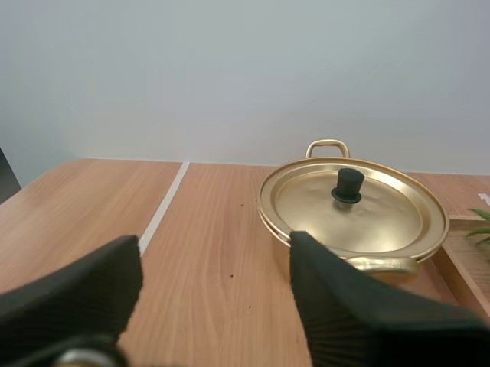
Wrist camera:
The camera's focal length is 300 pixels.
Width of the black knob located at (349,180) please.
2.1 centimetres

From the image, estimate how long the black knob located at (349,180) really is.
3.2 centimetres

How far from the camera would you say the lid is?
27.1 centimetres

